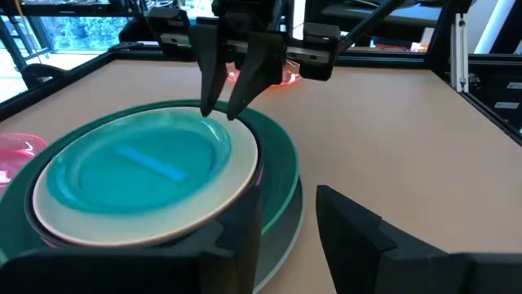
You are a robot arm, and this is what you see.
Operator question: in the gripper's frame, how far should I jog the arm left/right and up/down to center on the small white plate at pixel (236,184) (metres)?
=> 0.031 metres to the left, 0.041 metres down
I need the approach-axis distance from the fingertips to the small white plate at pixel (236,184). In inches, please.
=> Around 3.6 inches
